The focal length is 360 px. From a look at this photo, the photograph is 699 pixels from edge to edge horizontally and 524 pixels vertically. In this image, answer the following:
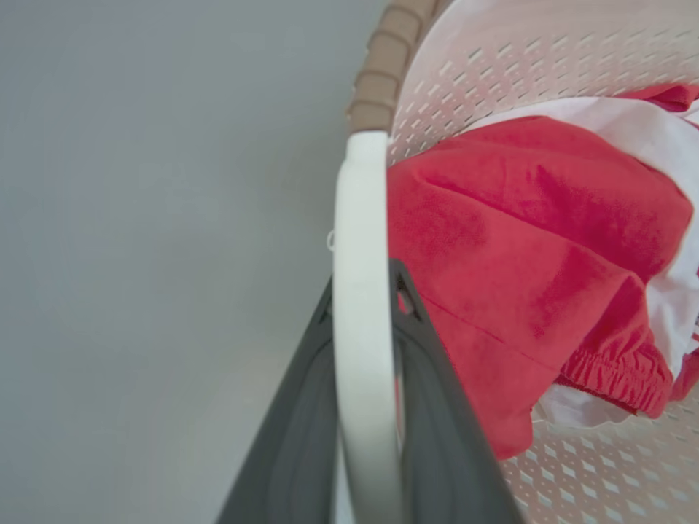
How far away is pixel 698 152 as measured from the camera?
0.167m

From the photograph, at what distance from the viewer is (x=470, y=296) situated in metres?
0.148

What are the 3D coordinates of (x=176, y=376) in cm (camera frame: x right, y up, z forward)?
(-12.7, -8.4, 26.6)

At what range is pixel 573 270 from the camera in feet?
0.504

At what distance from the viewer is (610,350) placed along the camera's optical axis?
0.160 metres

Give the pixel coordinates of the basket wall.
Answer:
(620, 466)

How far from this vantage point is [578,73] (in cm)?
16.9

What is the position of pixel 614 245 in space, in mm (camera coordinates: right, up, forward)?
(124, 8, 160)

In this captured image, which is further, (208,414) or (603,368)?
(208,414)

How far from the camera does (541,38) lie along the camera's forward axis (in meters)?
0.139

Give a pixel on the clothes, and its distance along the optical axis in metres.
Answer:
[526, 240], 0.153 metres

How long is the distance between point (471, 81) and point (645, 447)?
0.228 m

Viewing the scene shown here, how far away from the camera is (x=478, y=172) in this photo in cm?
15.5

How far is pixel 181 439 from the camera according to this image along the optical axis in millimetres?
269

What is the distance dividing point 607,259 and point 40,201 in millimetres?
360

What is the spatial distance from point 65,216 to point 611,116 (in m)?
0.354

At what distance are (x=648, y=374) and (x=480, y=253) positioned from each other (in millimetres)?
102

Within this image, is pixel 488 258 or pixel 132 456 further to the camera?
pixel 132 456

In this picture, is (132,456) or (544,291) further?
(132,456)
